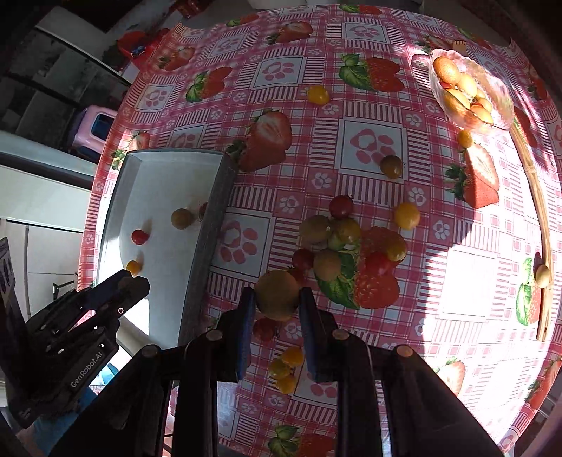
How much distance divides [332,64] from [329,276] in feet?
0.878

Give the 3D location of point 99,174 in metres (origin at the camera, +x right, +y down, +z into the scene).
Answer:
(-0.300, -0.111, 0.265)

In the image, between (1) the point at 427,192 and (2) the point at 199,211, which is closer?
(1) the point at 427,192

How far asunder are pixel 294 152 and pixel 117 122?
32.9 cm

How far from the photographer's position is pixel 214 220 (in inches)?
8.48

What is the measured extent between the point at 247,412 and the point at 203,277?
0.581ft

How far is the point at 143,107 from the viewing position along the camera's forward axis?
299 mm

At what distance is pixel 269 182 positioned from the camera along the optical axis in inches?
8.63

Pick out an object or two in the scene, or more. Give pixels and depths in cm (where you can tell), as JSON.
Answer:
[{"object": "glass bowl", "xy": [504, 102]}, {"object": "similar brownish-green fruit", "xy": [276, 294], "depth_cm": 11.1}, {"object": "strawberry-print tablecloth", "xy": [368, 141], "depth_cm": 19.0}, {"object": "long wooden spoon", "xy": [541, 210]}]

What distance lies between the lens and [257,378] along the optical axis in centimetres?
20.2

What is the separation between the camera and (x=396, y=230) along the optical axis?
17.6cm

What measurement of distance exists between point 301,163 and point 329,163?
1.13 inches

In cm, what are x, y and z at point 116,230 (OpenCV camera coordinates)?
(-26.1, -1.6, 28.4)

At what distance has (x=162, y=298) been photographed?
24.7 centimetres

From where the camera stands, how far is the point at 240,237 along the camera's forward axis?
8.76 inches

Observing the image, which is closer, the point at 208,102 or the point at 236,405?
the point at 236,405

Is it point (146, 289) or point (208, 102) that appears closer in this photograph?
point (146, 289)

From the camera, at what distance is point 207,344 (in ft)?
0.228
